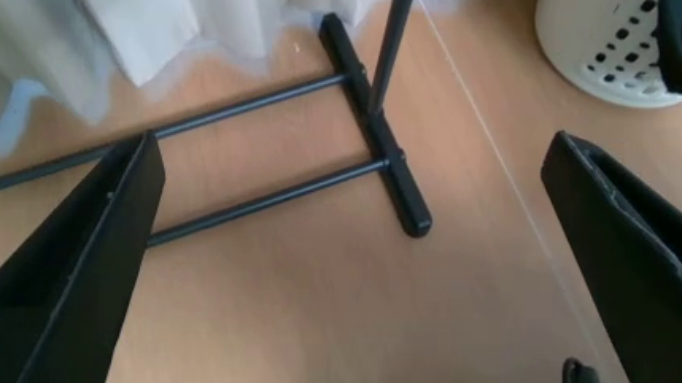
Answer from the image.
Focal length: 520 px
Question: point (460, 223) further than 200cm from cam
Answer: no

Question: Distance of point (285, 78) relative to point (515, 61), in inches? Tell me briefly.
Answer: The actual distance between point (515, 61) and point (285, 78) is close to 16.0in.

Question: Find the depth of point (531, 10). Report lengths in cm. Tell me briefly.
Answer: Point (531, 10) sits 96.3cm from the camera.

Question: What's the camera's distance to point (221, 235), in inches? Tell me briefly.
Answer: Looking through the camera, point (221, 235) is about 30.6in away.

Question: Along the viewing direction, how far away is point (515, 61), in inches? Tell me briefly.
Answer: Point (515, 61) appears at a camera distance of 36.2in.

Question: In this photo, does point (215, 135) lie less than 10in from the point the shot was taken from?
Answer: no

